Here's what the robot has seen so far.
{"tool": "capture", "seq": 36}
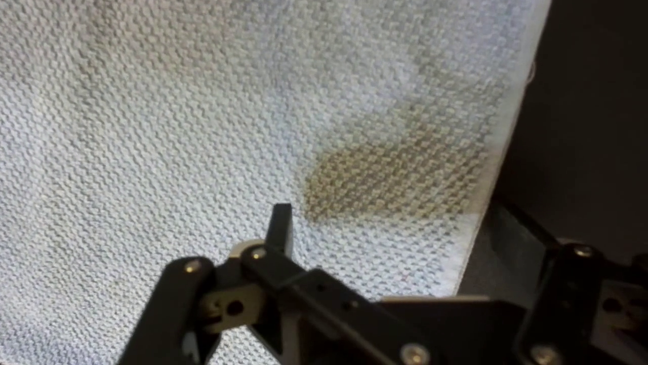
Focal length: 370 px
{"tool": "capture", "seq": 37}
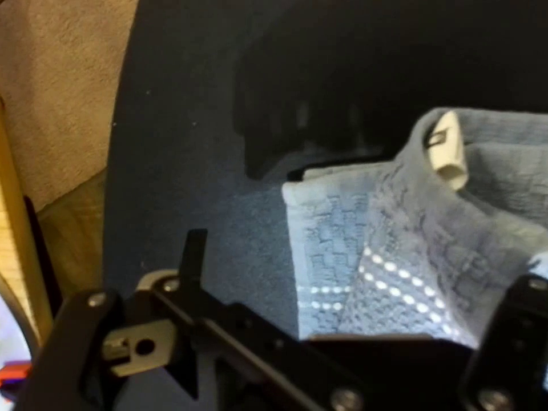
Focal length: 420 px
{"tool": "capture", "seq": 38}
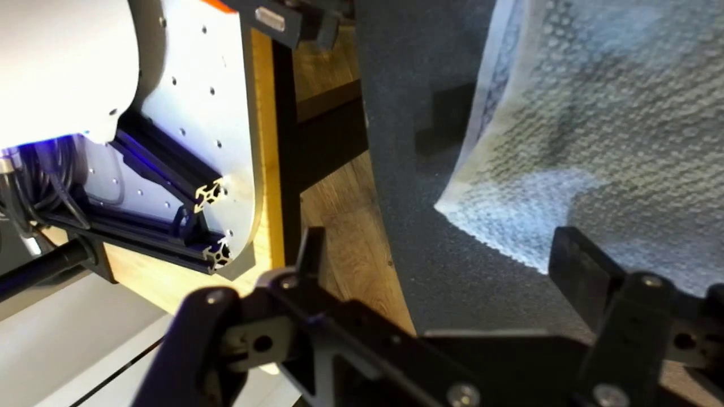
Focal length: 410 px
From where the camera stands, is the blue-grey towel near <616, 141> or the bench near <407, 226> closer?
The blue-grey towel
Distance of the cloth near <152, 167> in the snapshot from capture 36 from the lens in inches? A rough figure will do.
7 in
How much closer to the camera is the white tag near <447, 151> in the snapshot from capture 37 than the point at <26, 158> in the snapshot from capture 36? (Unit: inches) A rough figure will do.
2 in
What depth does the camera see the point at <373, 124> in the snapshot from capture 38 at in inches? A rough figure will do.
8 in
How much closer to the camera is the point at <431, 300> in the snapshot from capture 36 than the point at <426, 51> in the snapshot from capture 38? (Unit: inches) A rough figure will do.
3 in
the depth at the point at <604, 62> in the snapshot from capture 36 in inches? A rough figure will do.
6 in
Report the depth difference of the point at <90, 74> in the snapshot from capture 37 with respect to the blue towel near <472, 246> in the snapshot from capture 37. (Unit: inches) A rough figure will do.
35 in
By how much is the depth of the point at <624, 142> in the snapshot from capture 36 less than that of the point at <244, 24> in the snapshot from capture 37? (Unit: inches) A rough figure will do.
1 in
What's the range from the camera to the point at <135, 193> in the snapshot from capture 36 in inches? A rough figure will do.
8 in
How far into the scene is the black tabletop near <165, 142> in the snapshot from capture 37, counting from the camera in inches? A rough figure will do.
8 in
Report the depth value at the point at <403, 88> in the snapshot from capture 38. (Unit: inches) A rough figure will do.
8 in
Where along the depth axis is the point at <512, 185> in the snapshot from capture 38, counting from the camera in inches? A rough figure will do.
7 in
